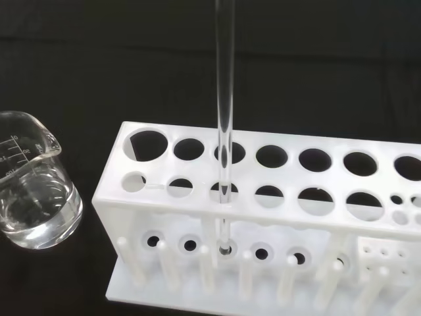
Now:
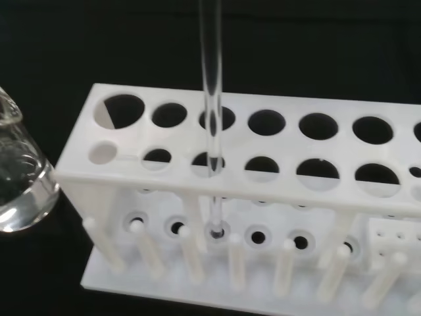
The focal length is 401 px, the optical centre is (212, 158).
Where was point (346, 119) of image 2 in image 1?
[338, 154]
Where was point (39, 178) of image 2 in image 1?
[67, 201]
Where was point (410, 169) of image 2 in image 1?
[391, 197]
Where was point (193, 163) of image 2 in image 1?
[210, 191]
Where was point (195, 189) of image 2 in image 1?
[214, 214]
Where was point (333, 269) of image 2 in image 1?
[328, 281]
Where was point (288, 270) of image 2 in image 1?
[290, 282]
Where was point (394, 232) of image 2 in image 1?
[379, 249]
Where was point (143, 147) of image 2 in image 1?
[167, 177]
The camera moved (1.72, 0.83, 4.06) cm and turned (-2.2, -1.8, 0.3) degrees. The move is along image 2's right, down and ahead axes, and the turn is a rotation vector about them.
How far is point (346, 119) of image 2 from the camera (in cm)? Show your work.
In image 1: (338, 154)
Lens distortion: small
Corrected for the turn = (338, 154) rotated by (2.2, 1.8, -0.3) degrees = (352, 138)
Shift in y = 138 - 119 = 19 px
Pixels from centre = 138 - 158 = -20 px
Depth = (focal length * move down - pixels from centre * move ahead) / shift = (401 * 0.83 - (-20) * 4.06) / 19 = (332.83 - (-81.2)) / 19 = 414.03 / 19 = 21.8 cm
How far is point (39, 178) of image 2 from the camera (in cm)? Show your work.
In image 1: (67, 201)
Lens distortion: small
Corrected for the turn = (67, 201) rotated by (2.2, 1.8, -0.3) degrees = (82, 186)
Shift in x = 82 - 39 = 43 px
Pixels from centre = 82 - 212 = -130 px
Depth = (focal length * move right - pixels from centre * move ahead) / shift = (401 * 1.72 - (-130) * 4.06) / 43 = (689.72 - (-527.8)) / 43 = 1217.52 / 43 = 28.3 cm
